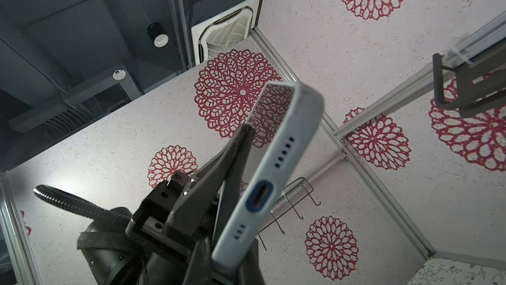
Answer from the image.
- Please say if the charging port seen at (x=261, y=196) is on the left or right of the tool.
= right
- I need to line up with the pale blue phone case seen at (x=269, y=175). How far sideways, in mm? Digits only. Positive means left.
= -15
